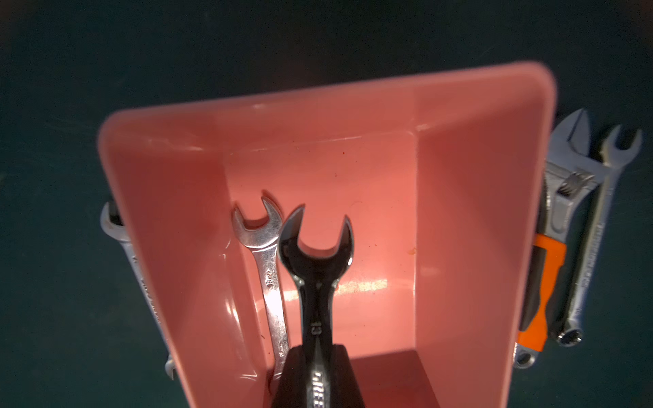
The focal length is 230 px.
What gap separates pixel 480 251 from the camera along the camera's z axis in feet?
0.377

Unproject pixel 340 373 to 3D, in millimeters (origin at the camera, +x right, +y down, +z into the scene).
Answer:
(5, 49, 72)

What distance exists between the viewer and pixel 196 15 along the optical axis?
0.439 ft

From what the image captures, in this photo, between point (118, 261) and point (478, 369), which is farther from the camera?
point (118, 261)

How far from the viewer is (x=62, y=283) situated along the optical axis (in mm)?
177

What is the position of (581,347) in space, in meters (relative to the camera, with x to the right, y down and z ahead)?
(0.248, 0.124, 0.218)

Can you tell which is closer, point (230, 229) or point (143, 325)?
point (230, 229)

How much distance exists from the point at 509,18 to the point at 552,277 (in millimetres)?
183

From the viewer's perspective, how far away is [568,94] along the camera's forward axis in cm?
15.4

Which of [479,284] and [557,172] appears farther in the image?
[557,172]

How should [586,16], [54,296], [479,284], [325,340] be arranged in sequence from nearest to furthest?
[325,340], [479,284], [586,16], [54,296]

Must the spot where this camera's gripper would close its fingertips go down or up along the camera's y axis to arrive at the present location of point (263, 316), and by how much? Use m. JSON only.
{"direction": "down", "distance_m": 0.034}

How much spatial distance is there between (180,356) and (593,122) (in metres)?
0.288

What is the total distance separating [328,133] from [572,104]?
17.0cm

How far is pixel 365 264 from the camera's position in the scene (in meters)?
0.182

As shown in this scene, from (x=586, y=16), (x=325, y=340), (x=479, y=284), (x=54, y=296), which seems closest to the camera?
(x=325, y=340)

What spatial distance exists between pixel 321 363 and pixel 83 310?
0.218 meters

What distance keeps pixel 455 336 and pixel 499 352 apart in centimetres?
3.5

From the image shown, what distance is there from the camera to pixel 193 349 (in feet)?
0.374

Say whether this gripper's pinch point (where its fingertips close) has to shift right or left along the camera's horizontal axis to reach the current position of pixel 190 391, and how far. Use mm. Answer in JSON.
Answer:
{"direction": "left", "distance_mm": 64}

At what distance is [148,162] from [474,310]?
0.563 ft

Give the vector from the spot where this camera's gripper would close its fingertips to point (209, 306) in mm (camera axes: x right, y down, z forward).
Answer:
(-67, 3, 38)

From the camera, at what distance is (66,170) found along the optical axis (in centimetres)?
15.5

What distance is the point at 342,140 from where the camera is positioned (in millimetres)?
154

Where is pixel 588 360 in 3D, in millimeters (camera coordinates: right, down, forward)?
(261, 138, 223)

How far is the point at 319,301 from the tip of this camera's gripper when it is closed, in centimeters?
1.5

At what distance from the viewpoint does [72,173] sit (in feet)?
0.509
